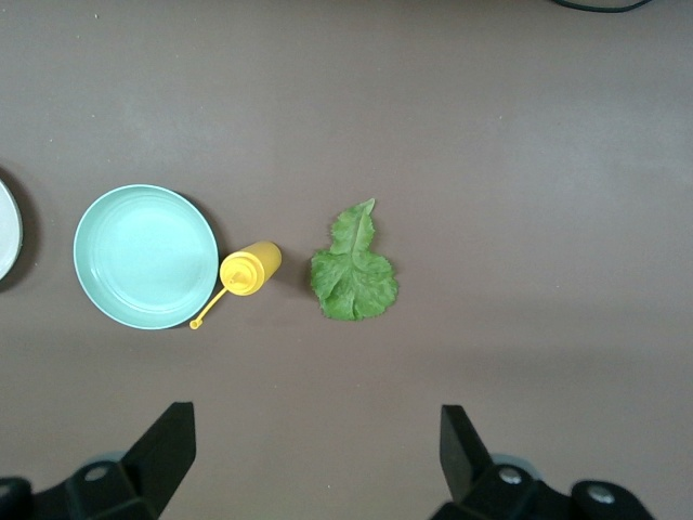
Moving the yellow squeeze bottle at (246,268) only sideways to close the gap with the leaf at (354,286), does it go left or right? right
From the camera's view, is the claim 'the yellow squeeze bottle at (246,268) is not left of the leaf at (354,286)' mistaken? yes
The mint green plate at (145,246) would linger in the frame longest under a pan in which direction, left or right? left
